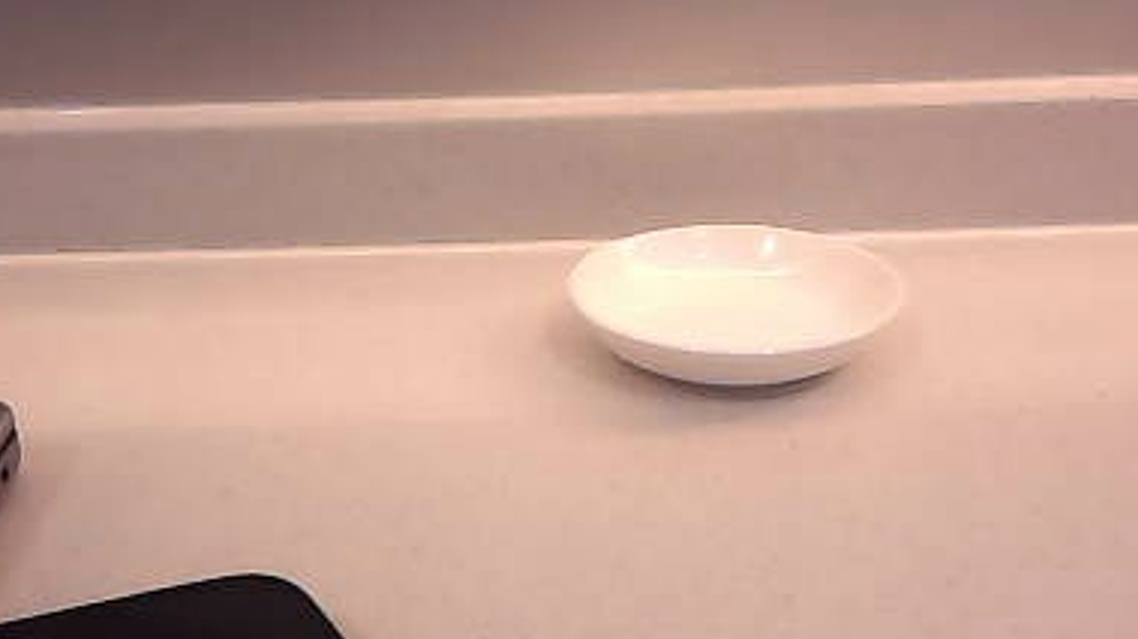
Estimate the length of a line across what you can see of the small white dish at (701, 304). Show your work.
Physical size ≈ 9.7 cm
Edges: (578, 306), (899, 306)
Apparent size = 899 − 578 = 321 px
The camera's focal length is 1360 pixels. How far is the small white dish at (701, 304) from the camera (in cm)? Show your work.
Depth = focal length × physical size ÷ apparent size = 1360 × 9.7 ÷ 321 = 41.1 cm
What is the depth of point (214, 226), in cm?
51.7
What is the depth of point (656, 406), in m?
0.398
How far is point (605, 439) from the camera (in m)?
0.380
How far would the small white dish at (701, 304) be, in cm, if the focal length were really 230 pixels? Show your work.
Depth = focal length × physical size ÷ apparent size = 230 × 9.7 ÷ 321 = 7.0 cm
